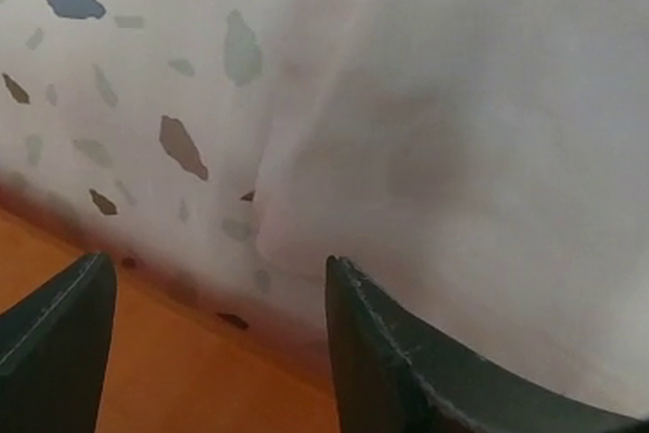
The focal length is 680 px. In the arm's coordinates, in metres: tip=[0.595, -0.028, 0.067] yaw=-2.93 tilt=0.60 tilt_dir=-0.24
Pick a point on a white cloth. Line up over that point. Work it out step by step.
White cloth: at (536, 119)
Where the gripper would land: (318, 158)
Gap right in the image ≈ 0.050 m
Gap up in the image ≈ 0.027 m
Image right, in the arm's axes = (cos(yaw), sin(yaw)) = (cos(-2.93), sin(-2.93)) = (-0.978, -0.210)
Image up, in the arm's axes = (-sin(yaw), cos(yaw)) = (0.210, -0.978)
Move = gap right * image right + gap up * image up = 0.050 * (-0.978, -0.210) + 0.027 * (0.210, -0.978) = (-0.043, -0.037) m
Goal = tip + move = (0.595, -0.028) + (-0.043, -0.037) = (0.552, -0.065) m
Distance to move = sqrt((-0.043)^2 + (-0.037)^2) = 0.057 m
Lined up to begin with (within 0.02 m)? 0.057 >= 0.02, so no
